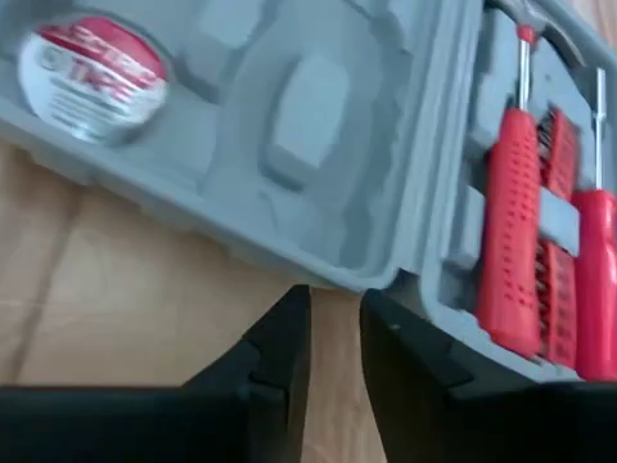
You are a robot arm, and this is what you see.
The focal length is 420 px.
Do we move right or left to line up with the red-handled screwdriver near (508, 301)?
Right, as far as I can tell.

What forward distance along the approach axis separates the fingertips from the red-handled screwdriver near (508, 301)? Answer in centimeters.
Roughly 2.4 centimeters ahead of the tips.

